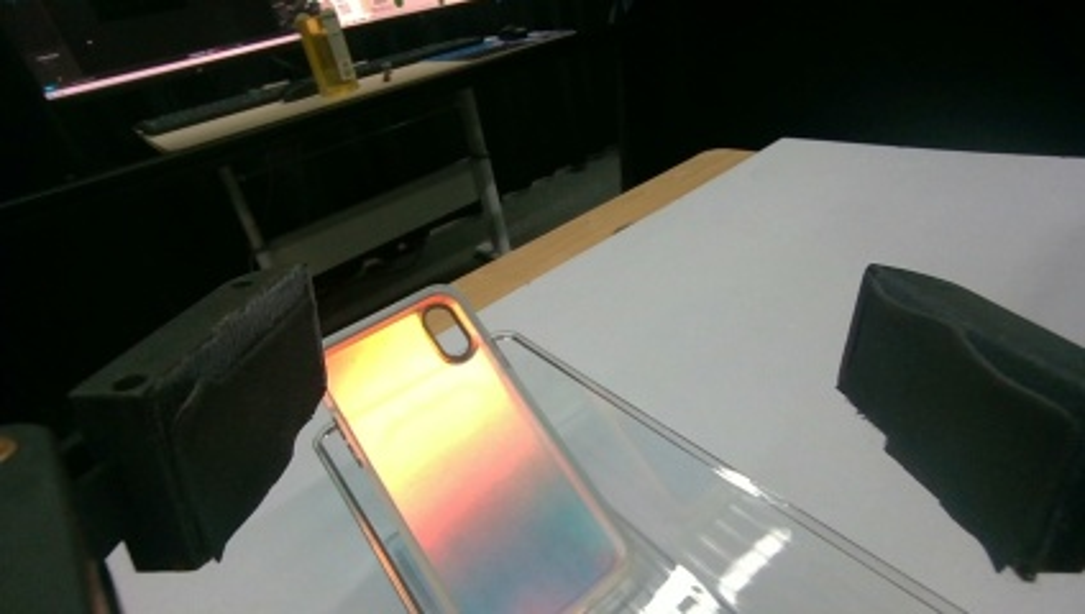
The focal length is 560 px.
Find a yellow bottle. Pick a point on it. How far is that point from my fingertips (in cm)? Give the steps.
Where the fingertips would meet: at (566, 283), depth ≈ 10.8 cm
Yellow bottle: at (326, 49), depth ≈ 110.8 cm
Forward = object depth − fingertip depth = 110.8 − 10.8 = 100.0 cm
Right of the fingertips ≈ -43.8 cm
Down from the fingertips ≈ -51.2 cm
Distance = √(forward² + right² + down²) = √(100.0² + (-43.8)² + (-51.2)²) = 120.6 cm
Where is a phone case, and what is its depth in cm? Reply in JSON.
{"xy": [474, 472], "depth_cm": 22.6}
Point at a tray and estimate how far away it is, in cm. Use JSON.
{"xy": [756, 538], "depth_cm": 22.9}
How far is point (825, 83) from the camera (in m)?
1.030
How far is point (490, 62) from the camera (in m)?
1.189
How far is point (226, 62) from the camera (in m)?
1.297
